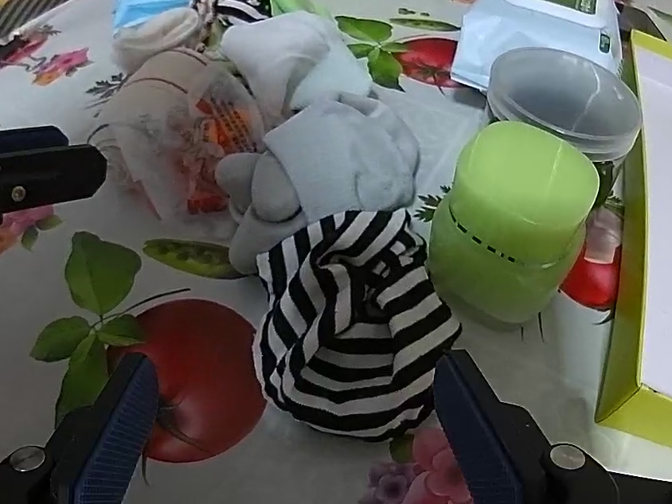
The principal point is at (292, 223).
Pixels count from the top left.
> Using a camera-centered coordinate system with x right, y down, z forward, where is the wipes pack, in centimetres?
(13.4, -11.5, 22.1)
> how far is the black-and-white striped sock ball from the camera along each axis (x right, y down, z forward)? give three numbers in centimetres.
(1.8, 3.0, 15.2)
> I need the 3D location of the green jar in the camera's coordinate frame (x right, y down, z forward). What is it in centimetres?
(6.6, -0.2, 13.6)
